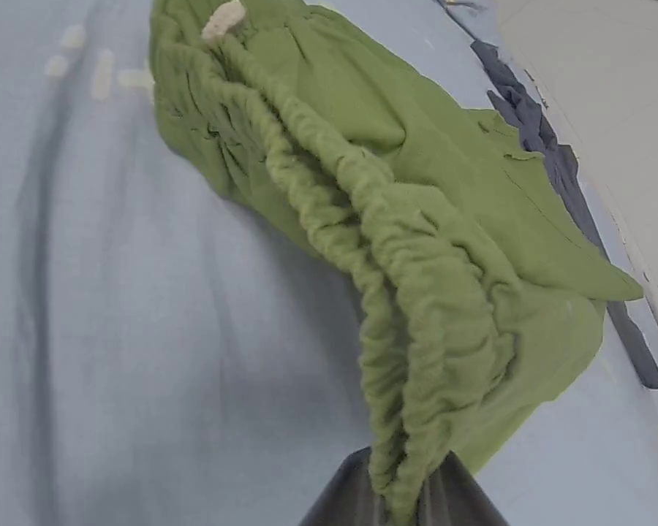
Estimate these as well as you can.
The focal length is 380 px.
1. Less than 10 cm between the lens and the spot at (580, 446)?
no
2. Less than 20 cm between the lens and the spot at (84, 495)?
yes
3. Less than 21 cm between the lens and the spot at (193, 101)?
yes
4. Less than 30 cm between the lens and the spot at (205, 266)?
yes
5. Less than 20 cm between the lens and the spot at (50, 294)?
yes
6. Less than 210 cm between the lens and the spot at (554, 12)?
yes
